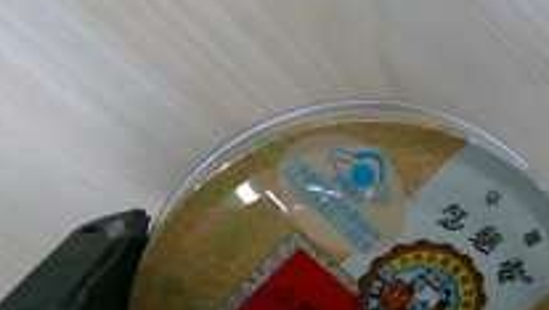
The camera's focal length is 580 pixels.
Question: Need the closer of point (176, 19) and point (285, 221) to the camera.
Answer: Point (285, 221).

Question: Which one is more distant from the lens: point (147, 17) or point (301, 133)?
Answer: Point (147, 17).

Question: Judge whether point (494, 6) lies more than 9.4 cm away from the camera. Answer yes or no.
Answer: Yes.

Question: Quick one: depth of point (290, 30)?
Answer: 13.7 cm.

